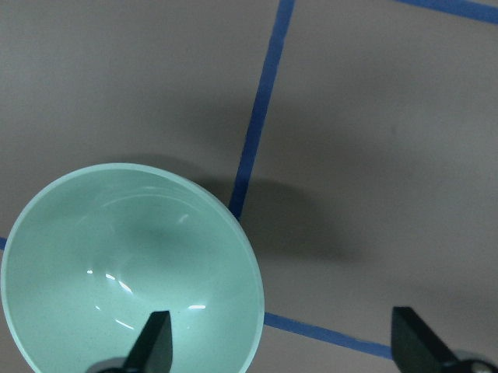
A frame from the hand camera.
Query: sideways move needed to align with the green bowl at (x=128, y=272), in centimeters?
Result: 10.0 to the left
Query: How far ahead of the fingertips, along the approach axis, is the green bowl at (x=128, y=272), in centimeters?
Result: 9.4
